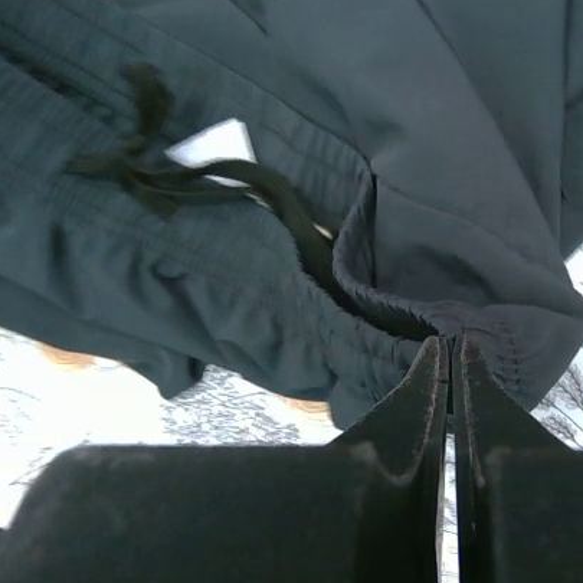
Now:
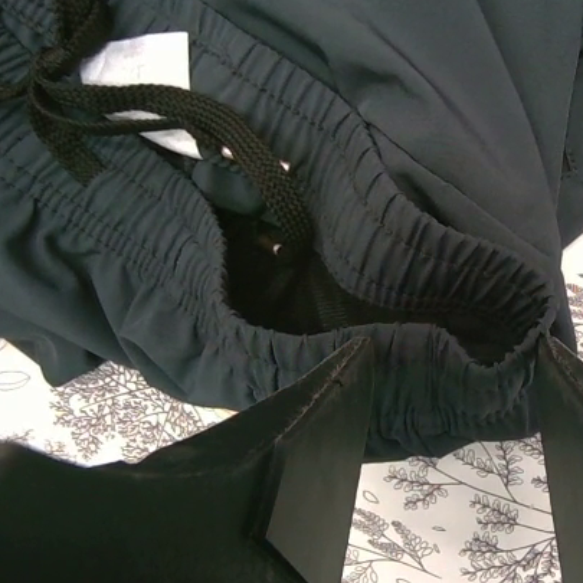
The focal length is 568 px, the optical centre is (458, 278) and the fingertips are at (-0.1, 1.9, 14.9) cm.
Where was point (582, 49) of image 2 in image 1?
[565, 105]
